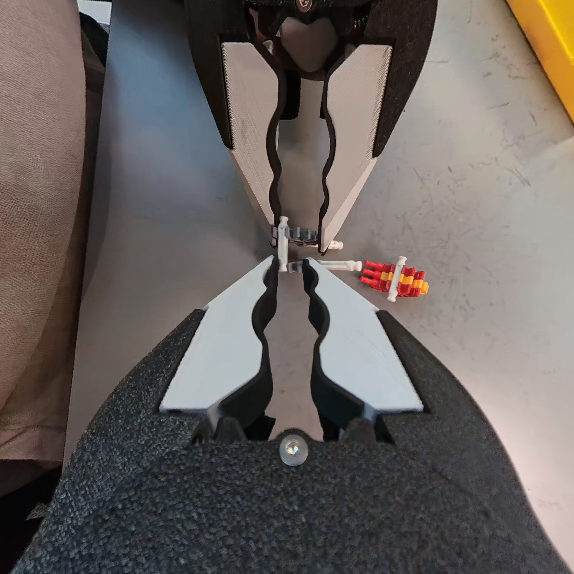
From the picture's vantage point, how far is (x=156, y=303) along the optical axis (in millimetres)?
171

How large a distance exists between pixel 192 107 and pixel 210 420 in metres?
0.20

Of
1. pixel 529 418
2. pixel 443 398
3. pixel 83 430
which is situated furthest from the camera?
pixel 529 418

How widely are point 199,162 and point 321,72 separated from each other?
0.10 m

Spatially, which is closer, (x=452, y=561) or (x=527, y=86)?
(x=452, y=561)

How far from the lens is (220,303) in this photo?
100mm

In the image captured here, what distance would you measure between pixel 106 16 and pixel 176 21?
0.245ft

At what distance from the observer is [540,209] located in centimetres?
22.1

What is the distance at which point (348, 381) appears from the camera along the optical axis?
7.0cm

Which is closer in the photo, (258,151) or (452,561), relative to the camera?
(452,561)

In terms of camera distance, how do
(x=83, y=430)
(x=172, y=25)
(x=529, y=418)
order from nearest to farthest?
(x=83, y=430) → (x=172, y=25) → (x=529, y=418)

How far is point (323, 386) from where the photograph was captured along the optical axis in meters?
0.07

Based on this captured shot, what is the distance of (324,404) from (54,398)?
0.19 meters

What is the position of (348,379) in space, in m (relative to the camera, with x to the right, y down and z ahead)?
(0.017, 0.026, 0.070)

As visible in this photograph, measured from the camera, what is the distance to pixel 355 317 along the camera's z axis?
0.302 feet

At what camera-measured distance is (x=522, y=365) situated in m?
0.21

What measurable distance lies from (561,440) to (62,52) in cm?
44.2

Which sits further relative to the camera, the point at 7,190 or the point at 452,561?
the point at 7,190

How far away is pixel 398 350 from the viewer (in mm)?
79

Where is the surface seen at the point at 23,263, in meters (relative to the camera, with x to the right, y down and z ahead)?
(-0.126, -0.011, 0.125)

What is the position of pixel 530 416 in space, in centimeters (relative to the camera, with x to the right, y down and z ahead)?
(20.6, 10.9, 20.9)

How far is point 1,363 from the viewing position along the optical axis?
0.431ft

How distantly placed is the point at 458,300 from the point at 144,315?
9.32 inches
